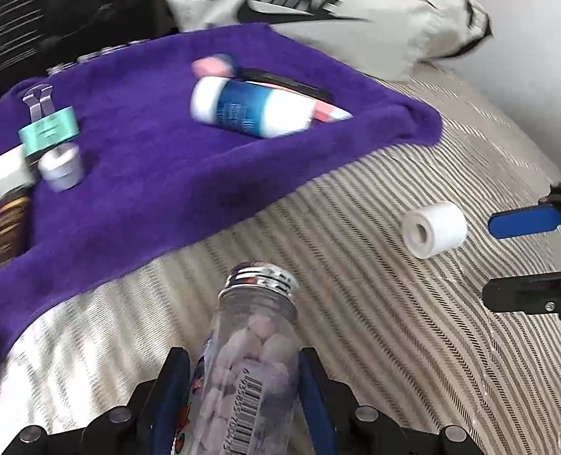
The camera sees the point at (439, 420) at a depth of 12 centimeters.
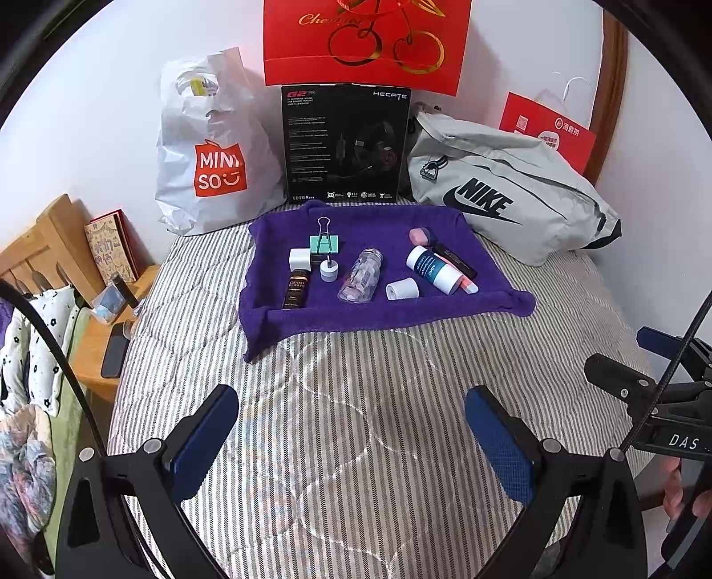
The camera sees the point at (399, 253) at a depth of 41 centimeters.
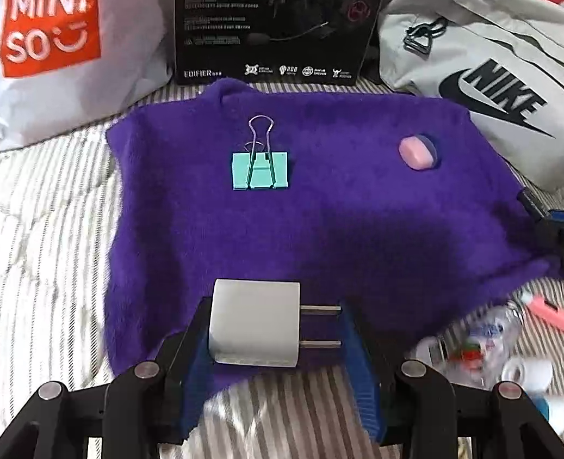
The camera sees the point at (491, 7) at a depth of 25 centimeters.
